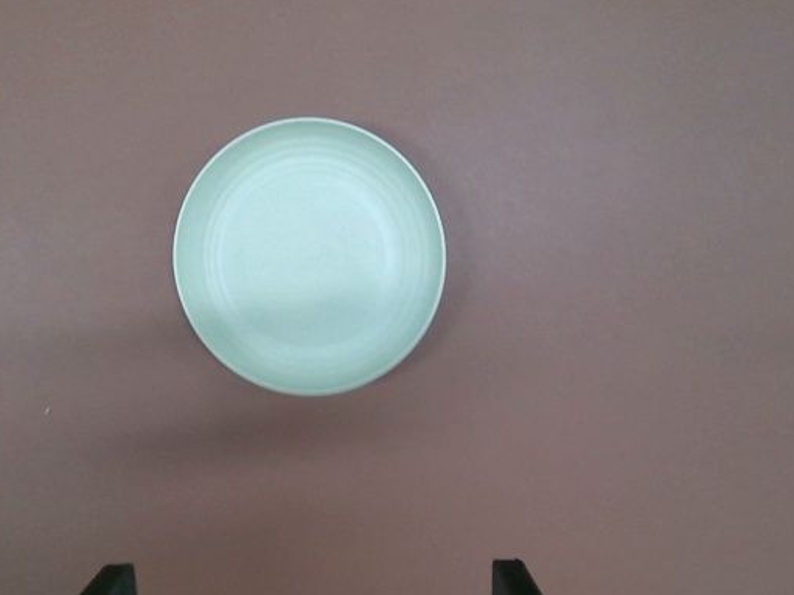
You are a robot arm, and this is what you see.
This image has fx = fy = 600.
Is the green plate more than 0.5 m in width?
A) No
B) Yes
A
